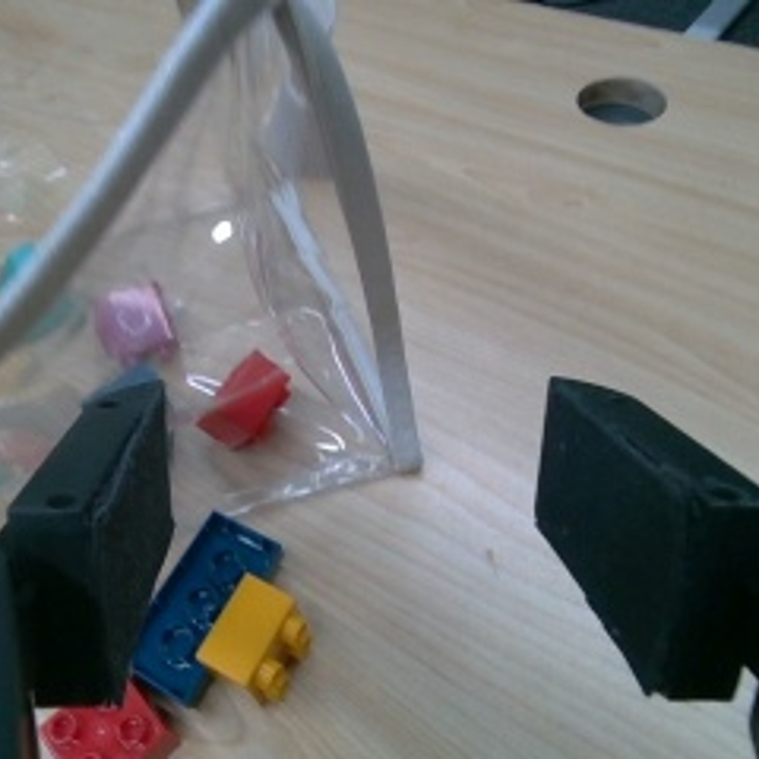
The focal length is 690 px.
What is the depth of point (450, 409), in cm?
29.4
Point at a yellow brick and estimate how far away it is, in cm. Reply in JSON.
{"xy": [257, 634], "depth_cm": 21.7}
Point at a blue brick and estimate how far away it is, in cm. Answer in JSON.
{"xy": [203, 602], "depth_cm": 25.1}
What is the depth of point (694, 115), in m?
0.388
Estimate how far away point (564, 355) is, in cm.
30.3
